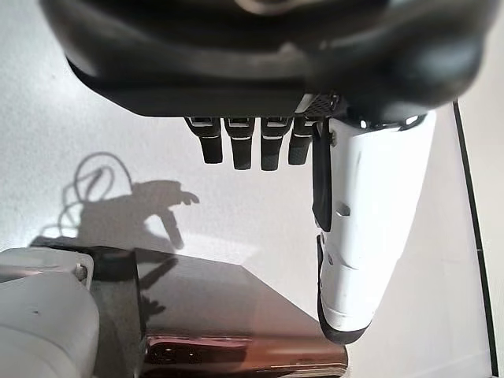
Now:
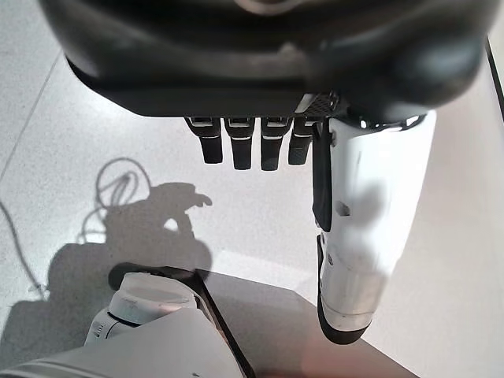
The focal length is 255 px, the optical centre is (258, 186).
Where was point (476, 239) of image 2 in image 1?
[421, 214]
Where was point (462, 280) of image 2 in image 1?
[407, 252]
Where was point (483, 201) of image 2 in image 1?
[429, 179]
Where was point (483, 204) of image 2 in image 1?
[428, 181]
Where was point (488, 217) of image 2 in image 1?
[433, 194]
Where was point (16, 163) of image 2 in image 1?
out of view
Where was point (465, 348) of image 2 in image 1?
[408, 313]
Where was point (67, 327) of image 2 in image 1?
out of view
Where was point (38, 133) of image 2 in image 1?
out of view
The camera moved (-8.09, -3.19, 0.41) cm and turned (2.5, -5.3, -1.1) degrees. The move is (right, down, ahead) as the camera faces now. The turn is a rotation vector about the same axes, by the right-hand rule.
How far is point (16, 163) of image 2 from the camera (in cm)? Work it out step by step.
Match in image 1: out of view, so can't triangulate
Depth by eye ≈ 47.5 cm
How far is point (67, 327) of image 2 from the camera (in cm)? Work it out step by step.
Match in image 1: out of view, so can't triangulate
Depth by eye ≈ 46.0 cm
